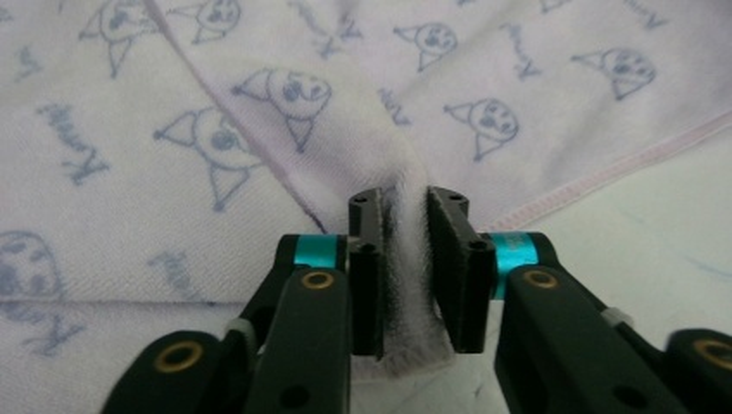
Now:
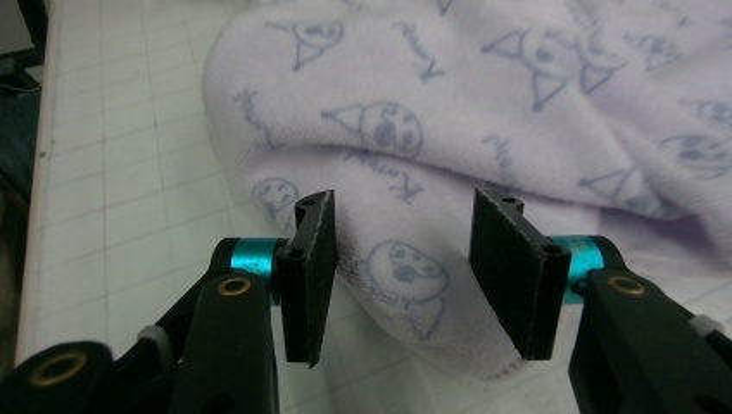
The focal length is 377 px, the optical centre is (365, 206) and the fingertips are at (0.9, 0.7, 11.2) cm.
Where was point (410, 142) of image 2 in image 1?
[42, 283]
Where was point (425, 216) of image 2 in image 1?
[66, 383]
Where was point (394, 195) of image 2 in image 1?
[32, 352]
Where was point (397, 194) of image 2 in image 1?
[41, 345]
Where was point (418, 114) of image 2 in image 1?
[55, 245]
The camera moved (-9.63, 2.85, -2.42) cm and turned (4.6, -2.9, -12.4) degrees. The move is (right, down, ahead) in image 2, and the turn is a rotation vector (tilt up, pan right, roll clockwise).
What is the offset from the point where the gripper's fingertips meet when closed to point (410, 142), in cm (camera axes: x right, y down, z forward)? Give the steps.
Match in image 1: (42, 283)
Lens distortion: small
With the camera's turn undone = (42, 283) rotated by (-4.6, 2.9, 12.4) degrees = (58, 243)
Disparity in x = 58 − 410 = -352 px
Pixels from centre = 58 − 365 = -307 px
Depth = (focal length × move right − pixels from centre × move ahead) / disparity = (377 × (-9.63) − (-307) × (-2.42)) / (-352) = (-3630.51 − 742.94) / (-352) = -4373.45 / (-352) = 12.4 cm
Right of the camera = (x − centre x) × depth / focal length = (410 − 365) × 12.4 / 377 = 1.5 cm
Down from the camera = (y − centre y) × depth / focal length = (142 − 206) × 12.4 / 377 = -2.1 cm
From the fingertips = (right, down, depth) − fingertips = (1.5, -2.1, 12.4) − (0.9, 0.7, 11.2) = (0.6, -2.8, 1.2) cm
Between the fingers? no
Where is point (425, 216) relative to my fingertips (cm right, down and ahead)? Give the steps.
Match in image 1: (66, 383)
Lens distortion: small
With the camera's turn undone = (66, 383) rotated by (-4.6, 2.9, 12.4) degrees = (53, 346)
Disparity in x = 53 − 425 = -372 px
Pixels from centre = 53 − 365 = -312 px
Depth = (focal length × move right − pixels from centre × move ahead) / disparity = (377 × (-9.63) − (-312) × (-2.42)) / (-372) = (-3630.51 − 755.04) / (-372) = -4385.55 / (-372) = 11.8 cm
Right of the camera = (x − centre x) × depth / focal length = (425 − 365) × 11.8 / 377 = 1.9 cm
Down from the camera = (y − centre y) × depth / focal length = (216 − 206) × 11.8 / 377 = 0.3 cm
From the fingertips = (right, down, depth) − fingertips = (1.9, 0.3, 11.8) − (0.9, 0.7, 11.2) = (1.0, -0.4, 0.6) cm
Between the fingers? maybe
